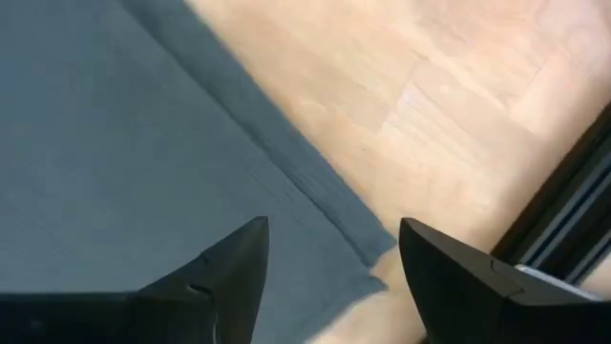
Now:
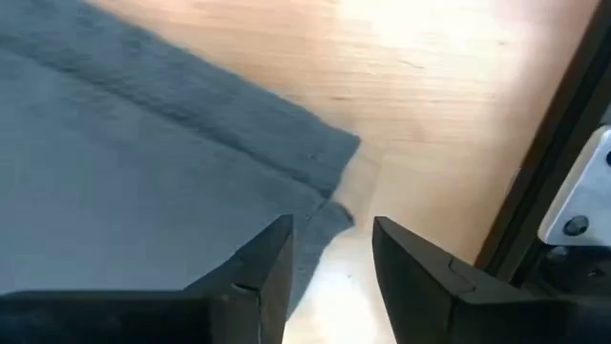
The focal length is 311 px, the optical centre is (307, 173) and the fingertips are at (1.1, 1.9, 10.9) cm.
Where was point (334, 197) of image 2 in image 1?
[373, 271]
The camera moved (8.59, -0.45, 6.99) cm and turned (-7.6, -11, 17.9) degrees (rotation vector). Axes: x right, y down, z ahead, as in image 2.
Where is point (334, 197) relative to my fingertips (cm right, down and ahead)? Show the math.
In image 1: (373, 271)
Lens distortion: small
Corrected for the turn = (373, 271) rotated by (7.6, 11, -17.9) degrees = (457, 198)
Shift in x = 457 - 334 = 123 px
Pixels from centre = 457 - 307 = 150 px
Depth = (focal length * move right - pixels from centre * move ahead) / shift = (311 * 8.59 - 150 * 6.99) / 123 = (2671.49 - 1048.5) / 123 = 1622.99 / 123 = 13.2 cm
Right of the camera = (x - centre x) * depth / focal length = (334 - 307) * 13.2 / 311 = 1.1 cm
Down from the camera = (y - centre y) * depth / focal length = (197 - 173) * 13.2 / 311 = 1.0 cm
From the fingertips = (right, down, depth) - fingertips = (1.1, 1.0, 13.2) - (1.1, 1.9, 10.9) = (0.0, -0.9, 2.3) cm
Between the fingers? no
